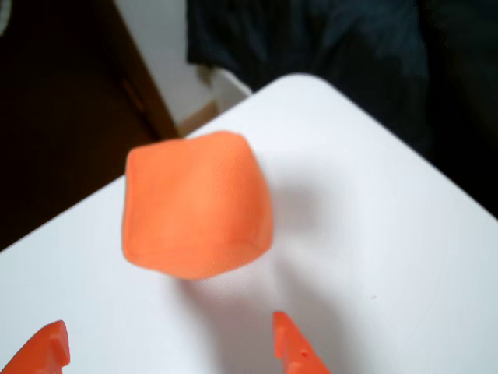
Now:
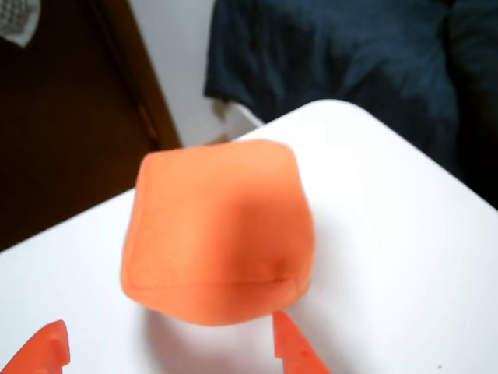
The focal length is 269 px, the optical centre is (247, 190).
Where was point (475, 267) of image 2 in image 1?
[414, 217]
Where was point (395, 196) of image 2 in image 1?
[349, 161]
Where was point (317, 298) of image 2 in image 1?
[280, 250]
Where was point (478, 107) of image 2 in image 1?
[447, 64]
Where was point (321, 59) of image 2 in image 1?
[299, 19]
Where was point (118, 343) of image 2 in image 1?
[123, 296]
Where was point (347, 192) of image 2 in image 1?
[308, 160]
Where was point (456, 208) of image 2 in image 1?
[402, 167]
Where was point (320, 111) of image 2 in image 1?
[286, 85]
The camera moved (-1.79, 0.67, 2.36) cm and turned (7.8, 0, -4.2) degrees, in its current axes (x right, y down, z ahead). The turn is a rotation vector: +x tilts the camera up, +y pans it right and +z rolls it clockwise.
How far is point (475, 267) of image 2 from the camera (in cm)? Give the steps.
Same point in image 1: (414, 217)
Lens distortion: small
Without the rotation = (414, 217) rotated by (-7.8, 0, 4.2) degrees = (415, 267)
Disparity in x = 415 - 475 = -60 px
Pixels from centre = 415 - 247 = 168 px
Depth = (focal length × move right - pixels from centre × move ahead) / disparity = (269 × (-1.79) - 168 × 2.36) / (-60) = (-481.51 - 396.48) / (-60) = -877.99 / (-60) = 14.6 cm
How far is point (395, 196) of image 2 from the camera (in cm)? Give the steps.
Same point in image 1: (349, 161)
Lens distortion: small
Without the rotation = (349, 161) rotated by (-7.8, 0, 4.2) degrees = (349, 205)
Disparity in x = 349 - 395 = -46 px
Pixels from centre = 349 - 247 = 102 px
Depth = (focal length × move right - pixels from centre × move ahead) / disparity = (269 × (-1.79) - 102 × 2.36) / (-46) = (-481.51 - 240.72) / (-46) = -722.23 / (-46) = 15.7 cm
